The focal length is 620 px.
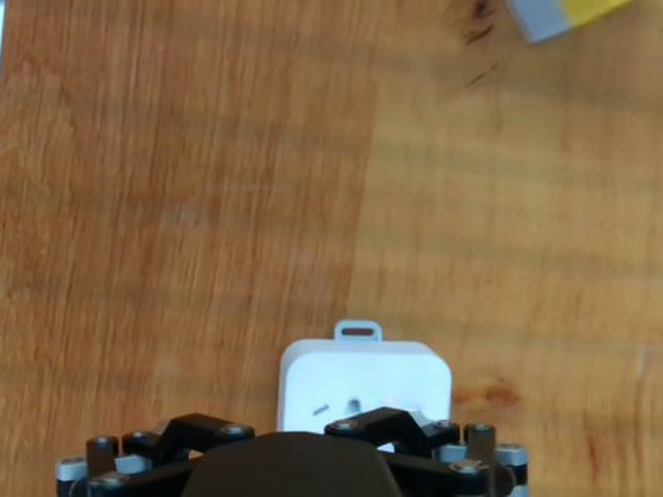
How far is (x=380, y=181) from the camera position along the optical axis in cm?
29.2

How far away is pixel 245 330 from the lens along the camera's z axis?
28.7 centimetres

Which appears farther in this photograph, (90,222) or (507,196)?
(507,196)

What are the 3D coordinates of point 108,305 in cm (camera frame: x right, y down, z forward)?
(-10.0, 2.6, 27.4)

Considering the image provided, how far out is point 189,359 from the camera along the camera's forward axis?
283 millimetres

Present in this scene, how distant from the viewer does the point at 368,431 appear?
0.154 m

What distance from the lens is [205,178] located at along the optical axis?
0.907 ft

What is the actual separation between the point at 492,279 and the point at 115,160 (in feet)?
0.604

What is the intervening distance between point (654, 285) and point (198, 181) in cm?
23.0

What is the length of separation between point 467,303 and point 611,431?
0.341 feet

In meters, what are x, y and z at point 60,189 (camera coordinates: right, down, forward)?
(-0.118, -0.025, 0.265)

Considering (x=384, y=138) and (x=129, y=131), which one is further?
(x=384, y=138)

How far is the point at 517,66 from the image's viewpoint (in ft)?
0.979

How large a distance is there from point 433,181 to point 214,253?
10.7cm

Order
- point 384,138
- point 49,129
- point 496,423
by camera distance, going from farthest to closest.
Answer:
point 496,423 > point 384,138 > point 49,129

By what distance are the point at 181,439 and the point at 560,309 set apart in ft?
0.728

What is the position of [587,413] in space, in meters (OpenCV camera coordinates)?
(0.129, 0.083, 0.323)

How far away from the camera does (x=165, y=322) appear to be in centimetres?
27.9

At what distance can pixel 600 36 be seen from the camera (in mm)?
305

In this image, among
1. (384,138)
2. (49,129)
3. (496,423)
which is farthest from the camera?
(496,423)

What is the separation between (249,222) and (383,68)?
93 millimetres

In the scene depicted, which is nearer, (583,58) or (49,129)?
(49,129)

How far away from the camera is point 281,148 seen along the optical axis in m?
0.281
